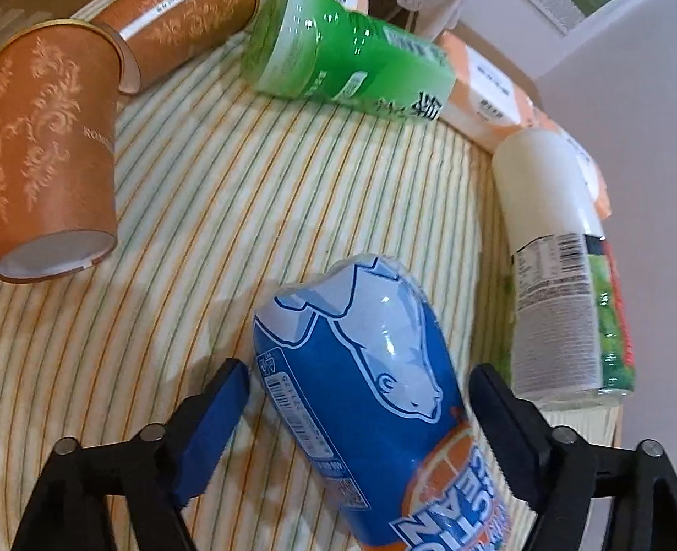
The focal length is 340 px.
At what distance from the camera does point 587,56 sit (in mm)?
965

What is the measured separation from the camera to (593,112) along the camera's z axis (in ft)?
3.033

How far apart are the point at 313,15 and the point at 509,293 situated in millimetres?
218

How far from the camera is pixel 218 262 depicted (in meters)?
0.145

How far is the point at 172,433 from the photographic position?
7.4 cm

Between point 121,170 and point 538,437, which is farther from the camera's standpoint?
point 121,170

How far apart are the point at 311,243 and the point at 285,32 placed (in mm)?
106

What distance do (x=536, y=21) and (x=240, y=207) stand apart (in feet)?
5.507

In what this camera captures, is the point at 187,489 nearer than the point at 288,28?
Yes

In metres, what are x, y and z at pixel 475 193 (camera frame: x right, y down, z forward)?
(0.104, -0.062, 0.238)

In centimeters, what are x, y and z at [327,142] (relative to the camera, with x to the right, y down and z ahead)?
(-0.7, -7.8, 19.0)

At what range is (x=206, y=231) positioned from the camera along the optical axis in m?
0.146

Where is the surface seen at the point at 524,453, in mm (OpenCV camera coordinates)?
(47, 47, 69)

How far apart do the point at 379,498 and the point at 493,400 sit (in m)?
0.048

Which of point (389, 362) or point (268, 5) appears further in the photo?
point (268, 5)

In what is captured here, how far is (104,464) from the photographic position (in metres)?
0.060

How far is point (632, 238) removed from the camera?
70.6 centimetres

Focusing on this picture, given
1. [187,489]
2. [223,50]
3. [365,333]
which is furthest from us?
[223,50]

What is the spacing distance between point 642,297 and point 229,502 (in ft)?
3.283

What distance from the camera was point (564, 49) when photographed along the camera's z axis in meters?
1.066

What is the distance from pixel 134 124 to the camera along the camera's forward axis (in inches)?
5.57

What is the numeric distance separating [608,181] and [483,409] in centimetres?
116.7

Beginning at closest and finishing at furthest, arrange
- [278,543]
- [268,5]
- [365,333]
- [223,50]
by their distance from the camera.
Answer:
1. [365,333]
2. [278,543]
3. [268,5]
4. [223,50]
